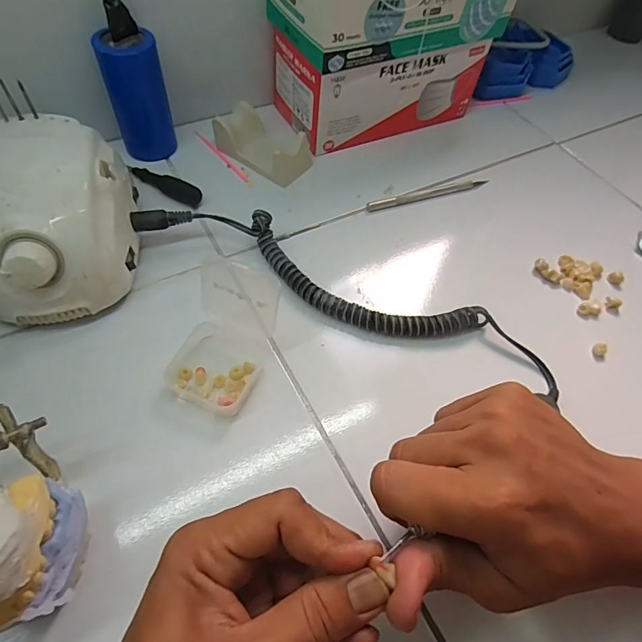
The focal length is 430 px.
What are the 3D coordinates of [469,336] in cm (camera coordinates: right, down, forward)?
(11.5, 1.2, 33.6)

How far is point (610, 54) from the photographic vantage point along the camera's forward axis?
64.8 centimetres

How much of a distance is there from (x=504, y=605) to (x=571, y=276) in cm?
28.1

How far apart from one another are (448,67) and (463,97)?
53 mm

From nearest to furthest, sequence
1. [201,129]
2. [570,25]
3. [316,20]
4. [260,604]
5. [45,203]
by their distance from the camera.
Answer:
[260,604]
[45,203]
[316,20]
[201,129]
[570,25]

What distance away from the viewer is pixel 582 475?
20.0cm

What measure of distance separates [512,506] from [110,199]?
1.022 ft

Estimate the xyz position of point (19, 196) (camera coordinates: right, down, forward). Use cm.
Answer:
(-19.5, -8.0, 27.9)

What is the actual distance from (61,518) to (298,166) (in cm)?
33.2

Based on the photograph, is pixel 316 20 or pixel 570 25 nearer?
pixel 316 20

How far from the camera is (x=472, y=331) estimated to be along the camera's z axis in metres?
0.340

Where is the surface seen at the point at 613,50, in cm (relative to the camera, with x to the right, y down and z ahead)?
(43.5, -40.2, 64.5)

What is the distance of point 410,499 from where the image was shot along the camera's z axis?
0.630 ft

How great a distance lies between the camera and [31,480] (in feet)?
0.693

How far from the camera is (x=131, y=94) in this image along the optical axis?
0.374 metres

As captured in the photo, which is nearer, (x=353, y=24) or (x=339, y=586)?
(x=339, y=586)

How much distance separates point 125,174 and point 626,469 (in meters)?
0.394

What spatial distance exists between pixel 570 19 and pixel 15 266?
2.572 ft

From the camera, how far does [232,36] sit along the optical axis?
48.7cm

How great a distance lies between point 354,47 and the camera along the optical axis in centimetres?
36.1

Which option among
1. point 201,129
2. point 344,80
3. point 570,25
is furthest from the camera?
point 570,25

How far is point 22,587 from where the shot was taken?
0.608 ft

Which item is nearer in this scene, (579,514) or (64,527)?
(579,514)
